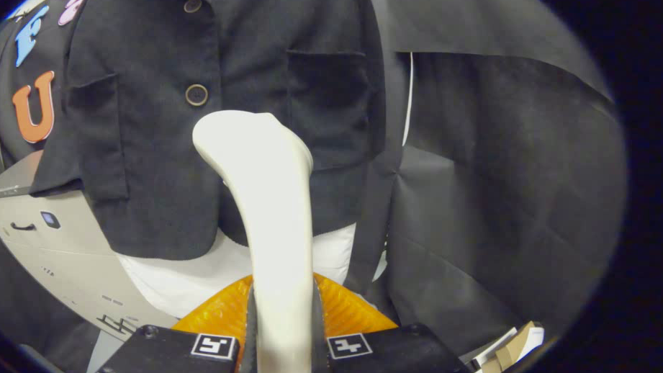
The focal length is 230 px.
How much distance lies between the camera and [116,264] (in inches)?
9.57

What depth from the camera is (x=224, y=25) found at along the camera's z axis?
0.162 m

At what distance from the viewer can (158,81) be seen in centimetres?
15.6

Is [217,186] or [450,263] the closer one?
[217,186]

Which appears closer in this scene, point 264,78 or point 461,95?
point 264,78

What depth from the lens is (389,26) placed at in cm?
64.6

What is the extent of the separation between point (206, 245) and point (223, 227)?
3.2cm

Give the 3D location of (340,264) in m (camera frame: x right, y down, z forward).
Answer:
(0.018, 0.133, 0.329)

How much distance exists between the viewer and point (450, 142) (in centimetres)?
72.0

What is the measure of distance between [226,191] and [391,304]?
4.223 feet

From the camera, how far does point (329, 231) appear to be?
29.5 centimetres

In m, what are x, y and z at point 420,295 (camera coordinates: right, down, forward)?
(0.461, 0.598, 0.953)

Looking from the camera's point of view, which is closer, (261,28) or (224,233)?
(261,28)

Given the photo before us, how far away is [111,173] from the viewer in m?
0.163

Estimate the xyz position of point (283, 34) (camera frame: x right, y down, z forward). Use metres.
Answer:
(-0.041, -0.183, 0.188)

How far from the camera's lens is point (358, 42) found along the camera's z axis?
8.85 inches

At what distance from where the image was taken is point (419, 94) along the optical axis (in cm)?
78.1

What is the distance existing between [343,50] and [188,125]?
0.190 meters

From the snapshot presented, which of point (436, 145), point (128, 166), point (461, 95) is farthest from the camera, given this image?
point (436, 145)

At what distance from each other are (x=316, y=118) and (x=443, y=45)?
23.68 inches

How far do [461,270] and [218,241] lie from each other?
889 millimetres

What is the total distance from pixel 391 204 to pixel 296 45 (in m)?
0.888

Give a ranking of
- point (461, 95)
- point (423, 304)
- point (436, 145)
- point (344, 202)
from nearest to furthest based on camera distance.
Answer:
point (344, 202)
point (461, 95)
point (436, 145)
point (423, 304)
